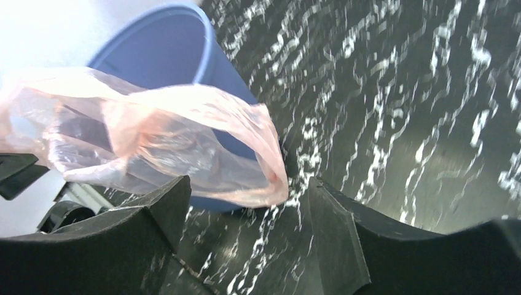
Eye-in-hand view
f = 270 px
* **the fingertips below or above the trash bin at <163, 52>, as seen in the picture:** below
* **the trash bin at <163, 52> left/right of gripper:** left
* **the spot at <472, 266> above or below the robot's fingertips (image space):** below
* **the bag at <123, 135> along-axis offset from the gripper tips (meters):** 0.064
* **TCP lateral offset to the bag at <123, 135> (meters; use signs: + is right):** -0.101
